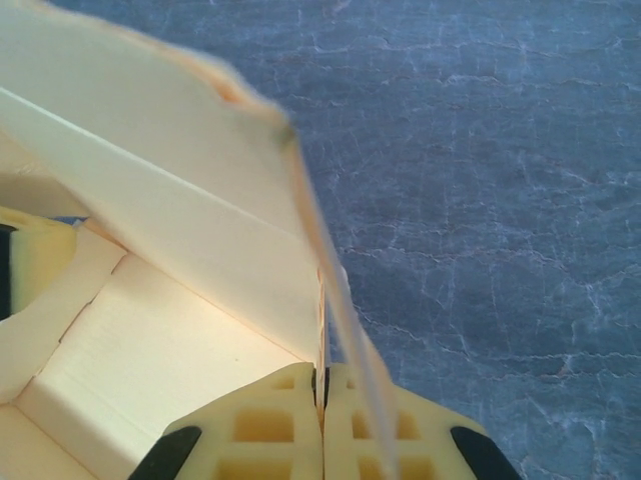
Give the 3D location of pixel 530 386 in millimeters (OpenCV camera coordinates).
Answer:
(109, 79, 205)

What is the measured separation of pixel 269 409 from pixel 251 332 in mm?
145

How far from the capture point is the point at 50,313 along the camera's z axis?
0.680ft

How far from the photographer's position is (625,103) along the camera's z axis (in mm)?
274

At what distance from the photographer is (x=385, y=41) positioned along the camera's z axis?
33.5 cm

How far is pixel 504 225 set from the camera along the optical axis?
24.7 centimetres

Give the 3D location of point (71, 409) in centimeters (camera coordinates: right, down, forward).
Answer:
(-13.4, 9.2, 20.5)

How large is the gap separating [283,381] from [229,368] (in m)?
0.134

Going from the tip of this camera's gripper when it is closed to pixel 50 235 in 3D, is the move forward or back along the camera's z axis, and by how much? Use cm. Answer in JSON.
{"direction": "forward", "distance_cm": 5.9}

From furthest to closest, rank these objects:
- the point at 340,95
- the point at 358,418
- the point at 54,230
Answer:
the point at 340,95, the point at 54,230, the point at 358,418

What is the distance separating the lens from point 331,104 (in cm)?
31.2

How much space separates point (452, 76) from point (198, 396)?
287 mm

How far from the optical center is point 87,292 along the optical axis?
21.9cm

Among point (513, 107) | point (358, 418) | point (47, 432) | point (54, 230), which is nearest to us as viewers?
point (358, 418)

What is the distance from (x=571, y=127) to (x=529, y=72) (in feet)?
0.193

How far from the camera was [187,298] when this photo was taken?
21.9 cm

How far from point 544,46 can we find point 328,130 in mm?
185

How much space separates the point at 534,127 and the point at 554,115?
0.018m

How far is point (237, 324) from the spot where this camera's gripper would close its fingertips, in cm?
12.9

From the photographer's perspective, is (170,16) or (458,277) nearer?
(458,277)

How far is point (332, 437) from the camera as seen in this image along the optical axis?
6.1cm

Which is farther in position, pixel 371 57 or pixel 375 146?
pixel 371 57

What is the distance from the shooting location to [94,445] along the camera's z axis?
0.661ft

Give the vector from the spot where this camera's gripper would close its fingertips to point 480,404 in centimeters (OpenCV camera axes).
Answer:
(8.2, 5.3, 11.2)

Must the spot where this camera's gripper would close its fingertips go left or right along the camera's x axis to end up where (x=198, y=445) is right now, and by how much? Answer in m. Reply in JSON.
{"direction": "left", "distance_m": 0.019}

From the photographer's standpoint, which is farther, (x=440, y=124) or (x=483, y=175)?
(x=440, y=124)

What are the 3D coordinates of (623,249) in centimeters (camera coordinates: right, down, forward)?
(17.7, 0.8, 22.9)
